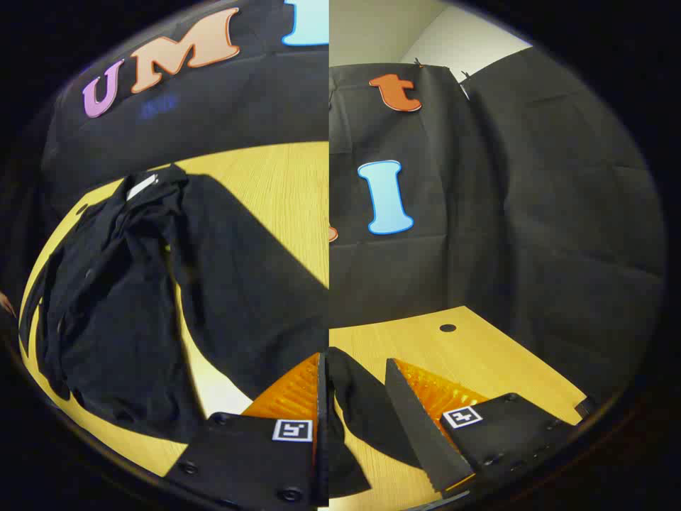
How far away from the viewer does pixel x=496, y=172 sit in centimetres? about 77.2 cm
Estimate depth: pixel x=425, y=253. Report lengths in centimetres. about 82.2 cm
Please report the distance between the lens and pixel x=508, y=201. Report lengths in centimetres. about 77.3 cm
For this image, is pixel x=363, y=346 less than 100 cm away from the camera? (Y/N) Y
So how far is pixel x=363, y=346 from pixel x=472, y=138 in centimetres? about 102.0 cm
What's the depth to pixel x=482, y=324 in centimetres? about 60.5 cm
